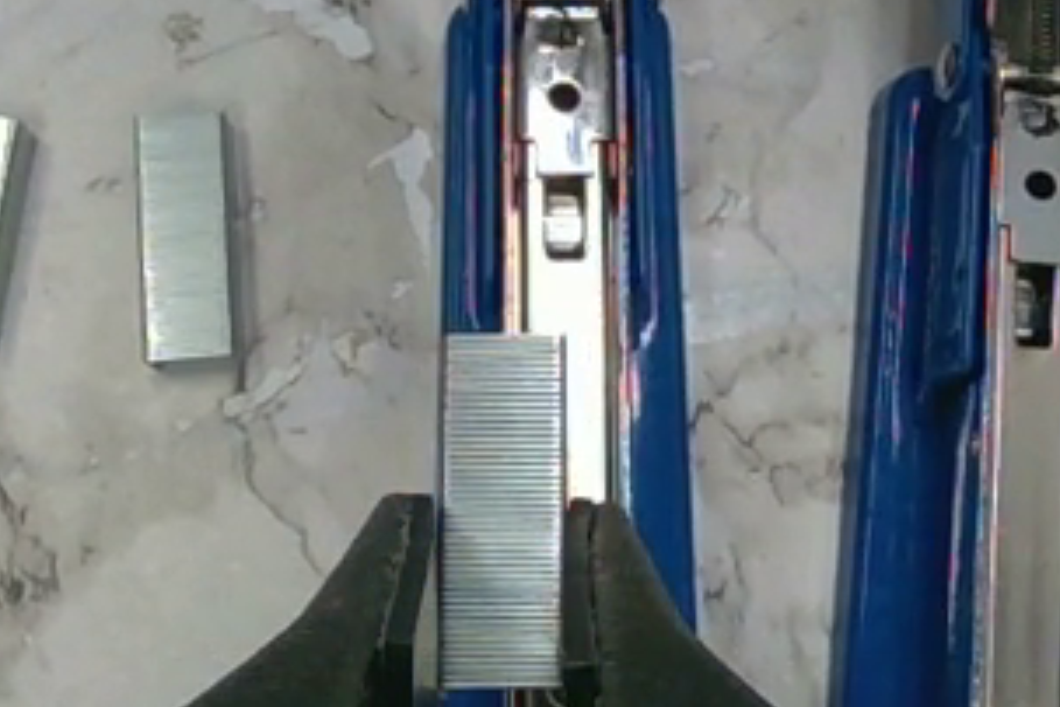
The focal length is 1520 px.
Tell me the width of the silver staple strip at column 495, row 365 in the real world. Measure in m. Roughly is fine. -> 0.01m
I'd like the real length of the silver staple strip at column 495, row 365, please. Measure in m. Roughly is fine. -> 0.03m
